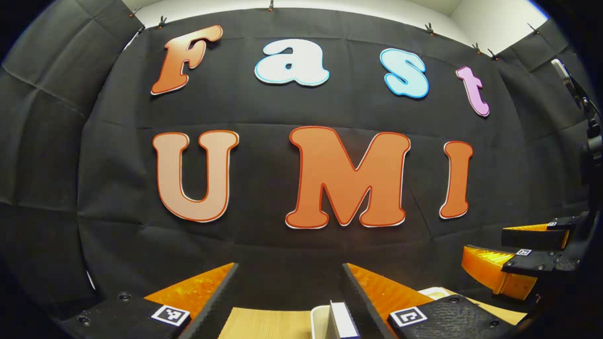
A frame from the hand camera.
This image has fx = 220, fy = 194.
Query: distance from camera to the point at 236,216?
Result: roughly 59.6 cm
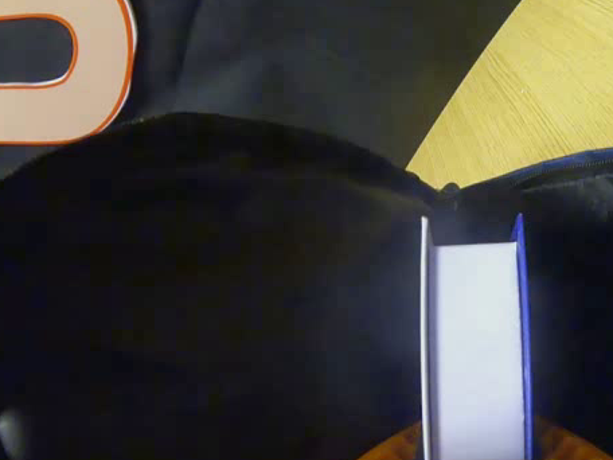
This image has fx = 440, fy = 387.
Query: distance from camera to the point at 355,62?
Result: roughly 43.6 cm
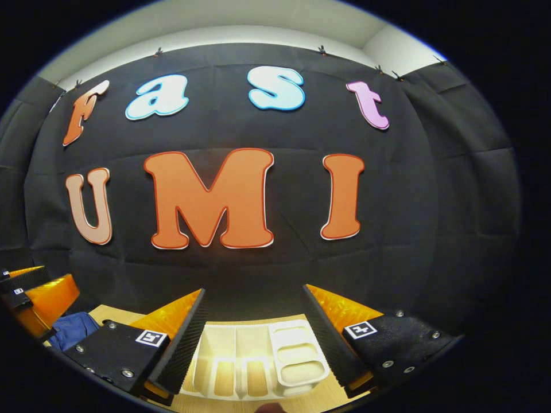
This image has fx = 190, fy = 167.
Query: distance from camera to the point at 217,247?
Result: roughly 45.7 cm
